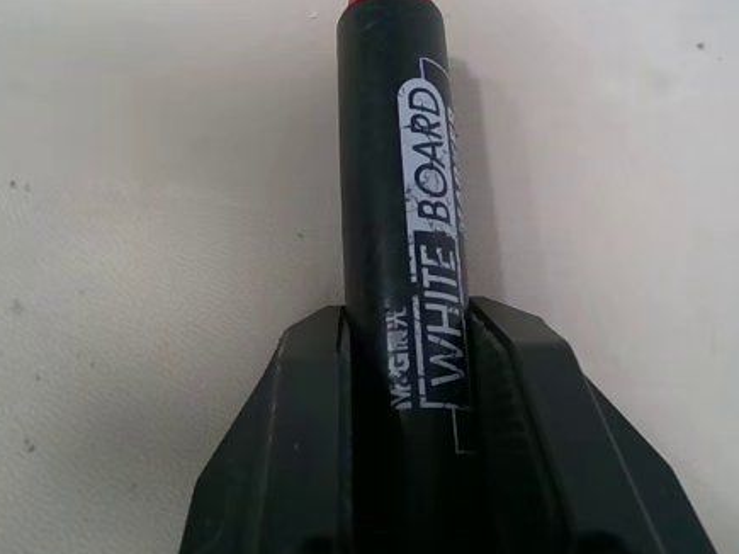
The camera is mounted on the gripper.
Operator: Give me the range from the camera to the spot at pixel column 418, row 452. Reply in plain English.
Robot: I'd estimate 7.9 cm.
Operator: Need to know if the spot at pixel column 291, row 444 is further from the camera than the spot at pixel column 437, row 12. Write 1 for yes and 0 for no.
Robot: 0
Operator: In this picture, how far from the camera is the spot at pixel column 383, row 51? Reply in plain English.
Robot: About 9.9 cm.
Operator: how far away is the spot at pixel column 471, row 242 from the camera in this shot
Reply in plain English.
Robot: Depth: 11.0 cm.
